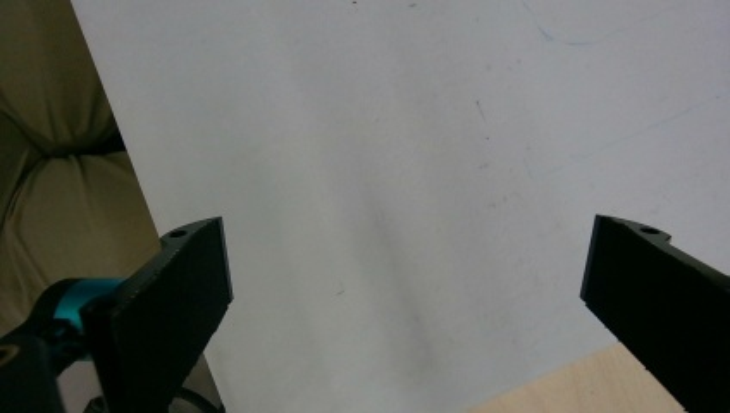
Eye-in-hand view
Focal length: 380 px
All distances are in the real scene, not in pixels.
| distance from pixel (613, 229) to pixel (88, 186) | 46.0 centimeters |
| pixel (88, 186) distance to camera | 38.9 centimeters |
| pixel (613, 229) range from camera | 8.8 centimeters |
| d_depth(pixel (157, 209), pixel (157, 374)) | 18.4 centimeters |
